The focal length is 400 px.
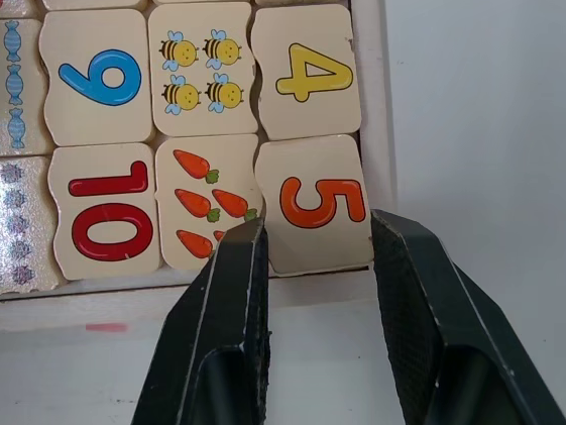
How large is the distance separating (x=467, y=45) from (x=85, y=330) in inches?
5.37

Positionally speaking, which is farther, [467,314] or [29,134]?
[29,134]

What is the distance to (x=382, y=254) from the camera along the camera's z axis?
0.09m

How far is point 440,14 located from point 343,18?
30 mm

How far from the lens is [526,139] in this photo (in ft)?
0.38

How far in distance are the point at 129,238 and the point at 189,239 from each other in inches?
0.62

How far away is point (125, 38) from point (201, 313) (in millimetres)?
77

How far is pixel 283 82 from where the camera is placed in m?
0.10

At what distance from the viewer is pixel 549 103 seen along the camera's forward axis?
116 millimetres

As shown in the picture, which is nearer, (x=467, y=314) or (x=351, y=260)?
(x=467, y=314)

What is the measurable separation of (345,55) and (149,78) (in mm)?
53

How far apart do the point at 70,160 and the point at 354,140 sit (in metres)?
0.07

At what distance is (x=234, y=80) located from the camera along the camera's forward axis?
10.5cm

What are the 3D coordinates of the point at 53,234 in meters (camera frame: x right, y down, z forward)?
(-0.061, 0.006, 0.104)

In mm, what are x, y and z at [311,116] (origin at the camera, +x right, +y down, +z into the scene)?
(8, -26, 107)

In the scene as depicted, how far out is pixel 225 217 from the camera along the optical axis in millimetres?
106

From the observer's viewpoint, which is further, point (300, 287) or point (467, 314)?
point (300, 287)

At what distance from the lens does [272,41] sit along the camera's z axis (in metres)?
0.10

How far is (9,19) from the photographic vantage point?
10.0 centimetres

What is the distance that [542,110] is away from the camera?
116 mm

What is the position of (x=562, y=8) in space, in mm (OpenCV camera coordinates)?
(82, -60, 114)
